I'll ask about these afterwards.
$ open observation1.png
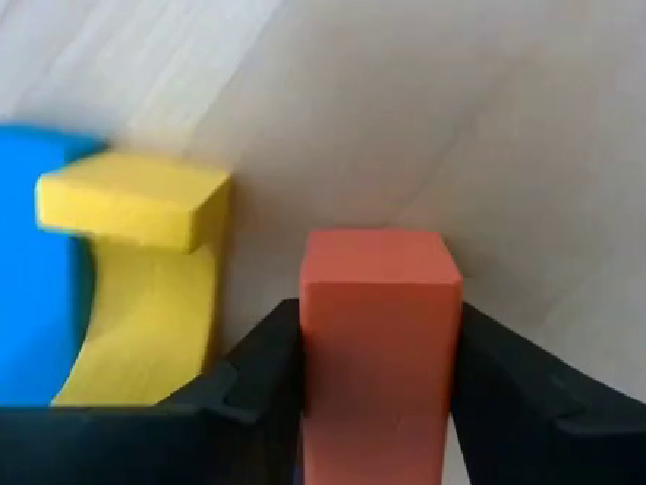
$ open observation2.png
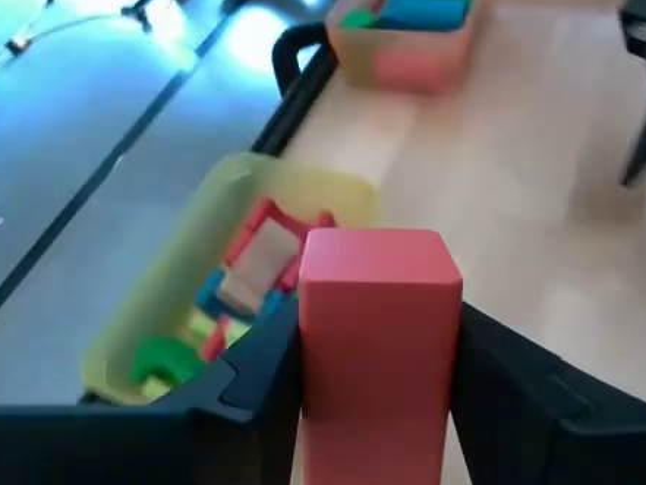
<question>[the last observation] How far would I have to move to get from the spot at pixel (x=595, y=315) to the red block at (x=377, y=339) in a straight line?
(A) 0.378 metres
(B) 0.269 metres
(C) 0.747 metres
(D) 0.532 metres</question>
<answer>B</answer>
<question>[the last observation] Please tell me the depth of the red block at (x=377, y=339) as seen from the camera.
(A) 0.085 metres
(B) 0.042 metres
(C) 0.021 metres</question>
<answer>A</answer>
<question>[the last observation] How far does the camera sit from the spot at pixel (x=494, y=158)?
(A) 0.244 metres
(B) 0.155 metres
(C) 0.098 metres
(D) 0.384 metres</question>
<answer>D</answer>
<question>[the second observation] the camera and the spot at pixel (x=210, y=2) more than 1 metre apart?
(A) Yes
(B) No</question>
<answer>A</answer>
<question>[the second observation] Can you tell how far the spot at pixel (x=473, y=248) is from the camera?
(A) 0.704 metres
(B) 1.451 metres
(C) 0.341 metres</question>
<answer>C</answer>
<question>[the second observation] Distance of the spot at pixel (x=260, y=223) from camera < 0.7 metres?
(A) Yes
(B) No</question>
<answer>A</answer>
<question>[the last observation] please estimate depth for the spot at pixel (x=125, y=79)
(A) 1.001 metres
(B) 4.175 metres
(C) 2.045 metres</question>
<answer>C</answer>
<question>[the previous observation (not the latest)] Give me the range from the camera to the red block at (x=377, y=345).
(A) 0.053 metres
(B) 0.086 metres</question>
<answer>B</answer>
